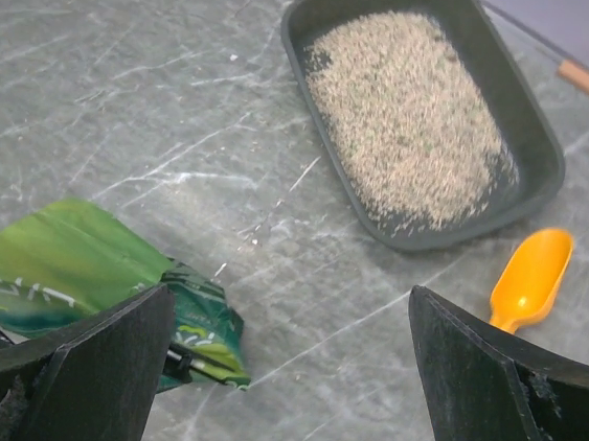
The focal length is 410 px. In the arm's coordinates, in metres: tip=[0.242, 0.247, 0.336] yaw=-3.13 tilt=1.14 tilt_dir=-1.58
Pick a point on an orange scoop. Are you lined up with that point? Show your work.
Orange scoop: pixel (523, 295)
Going straight down, the gripper lands at: (292, 334)
Error right in the image ≈ 0.251 m
Error up in the image ≈ 0.040 m
Image right, in the arm's axes = (cos(yaw), sin(yaw)) = (cos(-3.13), sin(-3.13)) = (-1.000, -0.012)
Image up, in the arm's axes = (-sin(yaw), cos(yaw)) = (0.012, -1.000)
Move = error right × image right + error up × image up = 0.251 × (-1.000, -0.012) + 0.040 × (0.012, -1.000) = (-0.251, -0.043) m
New position = tip + move = (0.242, 0.247) + (-0.251, -0.043) = (-0.009, 0.204) m
Distance to move = √((-0.251)² + (-0.043)²) = 0.255 m
Lined up (within 0.02 m)? 0.255 ≥ 0.02, so no
